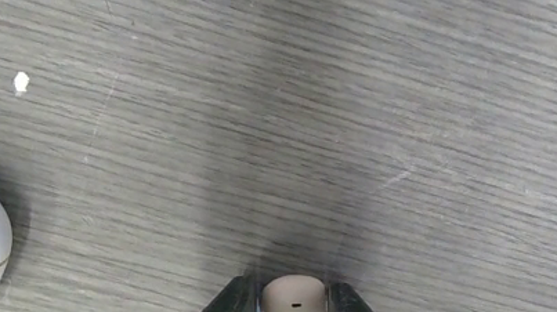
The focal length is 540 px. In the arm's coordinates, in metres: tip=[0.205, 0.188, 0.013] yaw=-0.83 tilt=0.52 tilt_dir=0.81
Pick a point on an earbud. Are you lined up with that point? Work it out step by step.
Earbud: at (292, 298)
Spot straight below the gripper: (289, 293)
Offset right in the image ≈ 0.001 m
Offset up in the image ≈ 0.001 m
Image right, in the arm's axes = (cos(yaw), sin(yaw)) = (cos(-0.83), sin(-0.83)) = (0.675, -0.738)
Image up, in the arm's axes = (-sin(yaw), cos(yaw)) = (0.738, 0.675)
Move = offset right * image right + offset up * image up = 0.001 * (0.675, -0.738) + 0.001 * (0.738, 0.675) = (0.001, 0.000) m
Target = tip + move = (0.205, 0.188) + (0.001, 0.000) = (0.206, 0.188) m
Length of the move = sqrt(0.001^2 + 0.000^2) = 0.001 m
Lined up (within 0.02 m)? 0.001 < 0.02, so yes
